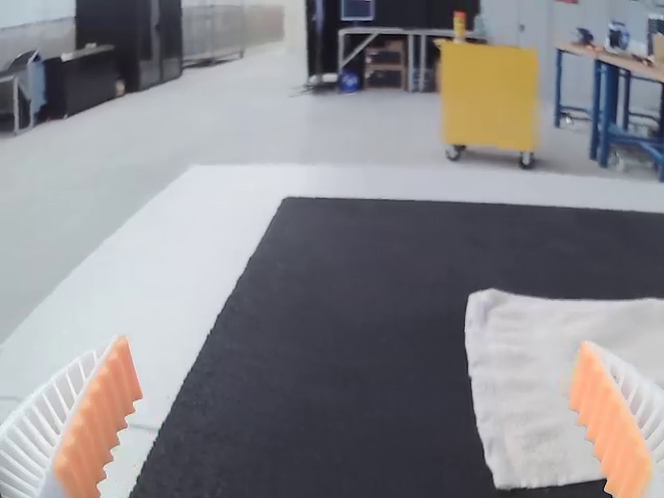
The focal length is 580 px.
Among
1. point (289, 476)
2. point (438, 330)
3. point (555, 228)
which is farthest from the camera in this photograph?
point (555, 228)

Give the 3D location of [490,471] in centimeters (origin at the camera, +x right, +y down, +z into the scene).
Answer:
(9.2, 14.7, 36.4)

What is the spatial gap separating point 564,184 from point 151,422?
83.8 cm

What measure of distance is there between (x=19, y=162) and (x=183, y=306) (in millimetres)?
5128

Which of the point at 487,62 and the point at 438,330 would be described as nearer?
the point at 438,330

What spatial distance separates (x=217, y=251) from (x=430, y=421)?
0.423 meters

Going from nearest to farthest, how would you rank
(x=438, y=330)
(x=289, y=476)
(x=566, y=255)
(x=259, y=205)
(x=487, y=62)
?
1. (x=289, y=476)
2. (x=438, y=330)
3. (x=566, y=255)
4. (x=259, y=205)
5. (x=487, y=62)

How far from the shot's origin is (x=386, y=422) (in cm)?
41.9

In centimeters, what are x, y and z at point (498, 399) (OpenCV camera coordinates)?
(11.3, 11.3, 43.6)

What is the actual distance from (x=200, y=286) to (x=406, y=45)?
664.6 cm

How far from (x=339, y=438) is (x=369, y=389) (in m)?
0.064

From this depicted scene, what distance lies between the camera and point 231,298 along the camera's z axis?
60.3cm

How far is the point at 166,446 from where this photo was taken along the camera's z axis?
1.280ft

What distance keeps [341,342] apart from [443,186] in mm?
517

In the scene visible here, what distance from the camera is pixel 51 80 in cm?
539.7

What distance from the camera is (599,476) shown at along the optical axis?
342 millimetres

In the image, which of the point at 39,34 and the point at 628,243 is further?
the point at 39,34

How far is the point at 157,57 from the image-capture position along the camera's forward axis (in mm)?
6377

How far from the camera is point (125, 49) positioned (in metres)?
5.998

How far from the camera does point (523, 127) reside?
12.820ft

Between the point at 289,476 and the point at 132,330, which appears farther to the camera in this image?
the point at 132,330

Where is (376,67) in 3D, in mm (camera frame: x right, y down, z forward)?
(229, -2399, 6847)

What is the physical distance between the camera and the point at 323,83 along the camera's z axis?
6957 millimetres
